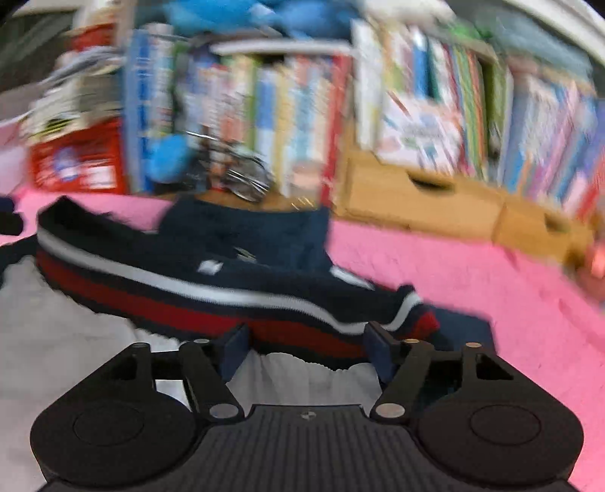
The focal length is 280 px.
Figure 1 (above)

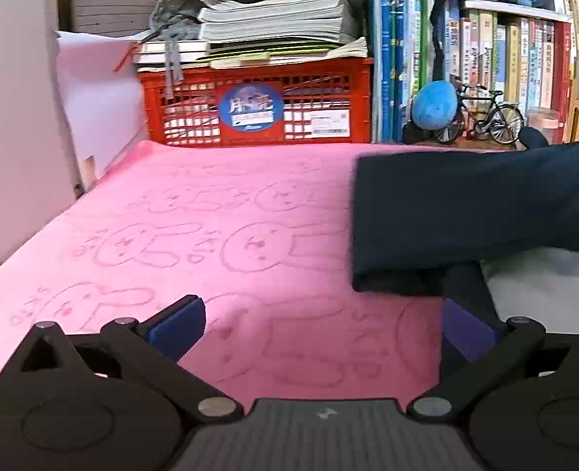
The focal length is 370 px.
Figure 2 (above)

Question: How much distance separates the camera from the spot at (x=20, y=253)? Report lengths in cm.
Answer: Roughly 30.3 cm

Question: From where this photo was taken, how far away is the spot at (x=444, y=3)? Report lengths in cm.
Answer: Roughly 44.0 cm

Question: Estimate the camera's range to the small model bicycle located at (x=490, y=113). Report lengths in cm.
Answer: Roughly 50.3 cm

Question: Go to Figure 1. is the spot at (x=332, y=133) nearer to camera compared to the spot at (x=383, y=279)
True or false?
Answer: False

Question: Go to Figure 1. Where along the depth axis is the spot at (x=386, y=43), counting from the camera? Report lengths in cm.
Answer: Roughly 30.5 cm

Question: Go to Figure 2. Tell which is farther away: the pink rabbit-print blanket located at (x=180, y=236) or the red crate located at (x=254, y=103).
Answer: The red crate

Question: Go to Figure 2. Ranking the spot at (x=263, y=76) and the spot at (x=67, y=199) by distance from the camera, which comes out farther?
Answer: The spot at (x=263, y=76)

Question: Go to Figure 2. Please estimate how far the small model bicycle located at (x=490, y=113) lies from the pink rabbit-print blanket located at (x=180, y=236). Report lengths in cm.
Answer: Roughly 49.9 cm

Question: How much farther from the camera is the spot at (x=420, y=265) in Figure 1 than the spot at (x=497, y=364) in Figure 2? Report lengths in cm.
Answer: 24.5 cm

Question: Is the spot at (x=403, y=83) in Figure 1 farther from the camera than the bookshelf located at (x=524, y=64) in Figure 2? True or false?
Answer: False

